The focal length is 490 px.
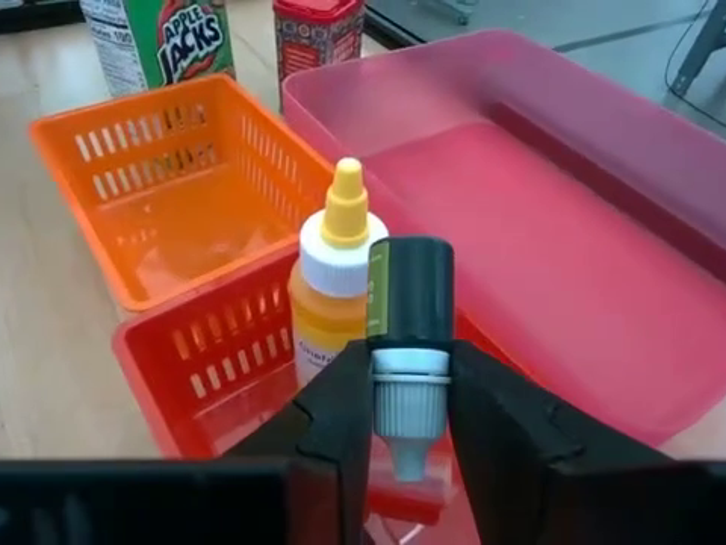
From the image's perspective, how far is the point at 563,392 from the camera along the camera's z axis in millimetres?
156

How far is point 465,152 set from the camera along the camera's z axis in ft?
1.166

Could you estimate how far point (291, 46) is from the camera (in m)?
0.331

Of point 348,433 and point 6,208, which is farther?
point 6,208

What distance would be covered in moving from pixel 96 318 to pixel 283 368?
9.8 cm

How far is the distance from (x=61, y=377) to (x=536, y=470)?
0.220 metres

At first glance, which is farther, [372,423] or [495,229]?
[495,229]

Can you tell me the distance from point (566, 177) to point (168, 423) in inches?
11.82

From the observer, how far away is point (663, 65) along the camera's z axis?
8.010 feet

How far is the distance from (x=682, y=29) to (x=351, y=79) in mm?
3354

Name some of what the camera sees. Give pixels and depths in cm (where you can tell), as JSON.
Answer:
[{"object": "small red mesh bin", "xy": [235, 356]}, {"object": "white cap", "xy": [412, 397], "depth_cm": 9.4}, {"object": "small yellow squeeze bottle", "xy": [330, 288], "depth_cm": 14.3}, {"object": "orange mesh bin", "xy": [159, 197]}, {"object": "flat pink-red plastic tray", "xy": [598, 227], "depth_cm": 30.7}]

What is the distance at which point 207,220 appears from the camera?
288mm

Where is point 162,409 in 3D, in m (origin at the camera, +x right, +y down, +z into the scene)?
(-0.065, 0.044, 0.156)

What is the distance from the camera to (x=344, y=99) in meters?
0.304

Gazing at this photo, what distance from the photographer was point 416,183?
0.327 metres

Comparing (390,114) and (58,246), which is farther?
(390,114)

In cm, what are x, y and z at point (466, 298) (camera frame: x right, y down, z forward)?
(3.8, 1.0, 17.9)

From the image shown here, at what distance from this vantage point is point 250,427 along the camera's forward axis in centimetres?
20.4
